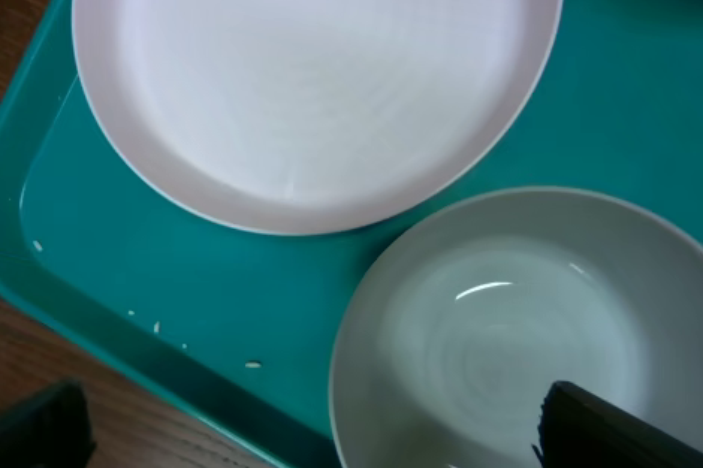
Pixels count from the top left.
Where does the teal tray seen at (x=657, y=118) sit laterally compared with the fingertips?
Right 126 mm
Find the distance between the teal tray and the camera.
177 mm
Going by the picture from the wrist, should the gripper shift up or shift down to point at the teal tray?
Up
